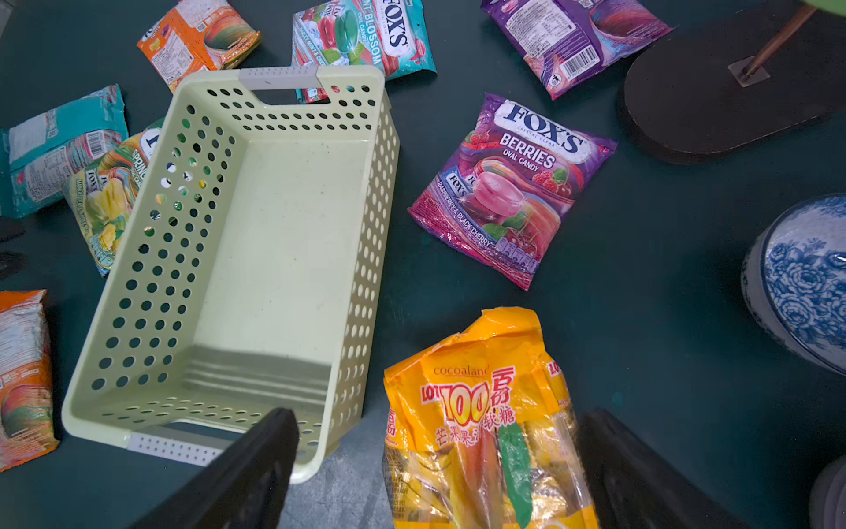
What depth does the camera see the purple packet at <559, 31> at?
320 mm.

Need to align with the yellow-orange candy bag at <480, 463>: what's my horizontal and vertical correction?
Right by 33 mm and down by 122 mm.

In the robot's wrist image, does the tool tip move up or down to aim at the purple packet at <559, 31>?
Up.

fingers to the pale green basket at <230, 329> how far
292 mm.

For alignment with the purple packet at <559, 31>, what lateral step should the arm take?
Right by 135 mm.

How far is the yellow-orange candy bag beyond where the jaws currently end, along the gripper axis?
62 mm.

